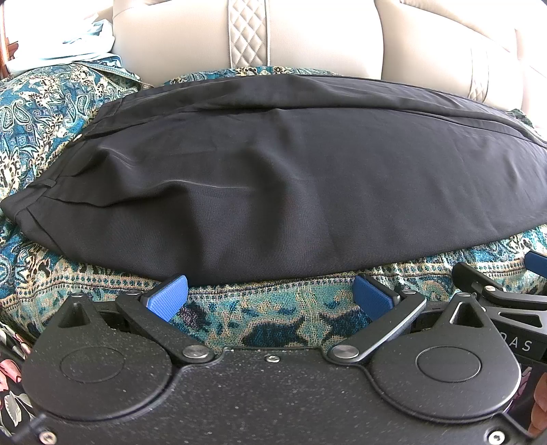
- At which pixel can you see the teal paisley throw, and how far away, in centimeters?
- (266, 318), 14.5 cm
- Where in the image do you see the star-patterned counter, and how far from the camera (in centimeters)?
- I don't see the star-patterned counter anywhere in the frame.
